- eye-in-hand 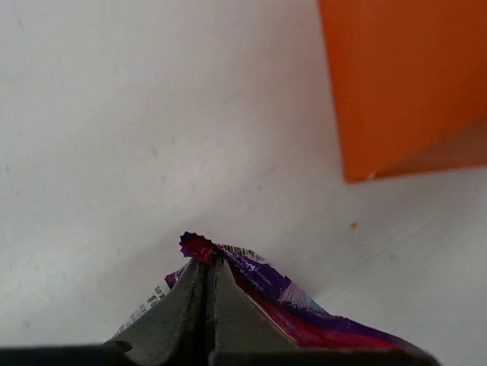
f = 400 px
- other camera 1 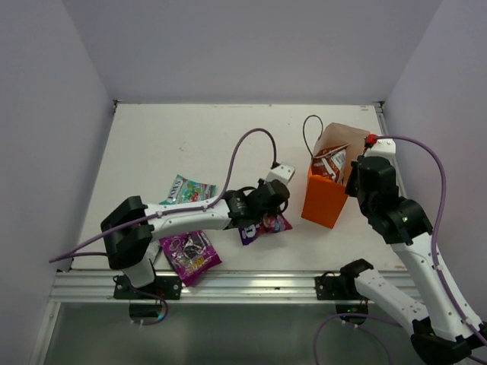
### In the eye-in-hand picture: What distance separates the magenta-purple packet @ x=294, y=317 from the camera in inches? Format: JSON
{"answer_in": 5.3}

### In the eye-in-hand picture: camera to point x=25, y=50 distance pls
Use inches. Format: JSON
{"answer_in": 10.3}

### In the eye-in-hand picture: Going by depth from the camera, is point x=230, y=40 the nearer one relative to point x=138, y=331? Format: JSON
{"answer": false}

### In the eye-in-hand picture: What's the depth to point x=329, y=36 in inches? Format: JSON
{"answer_in": 10.2}

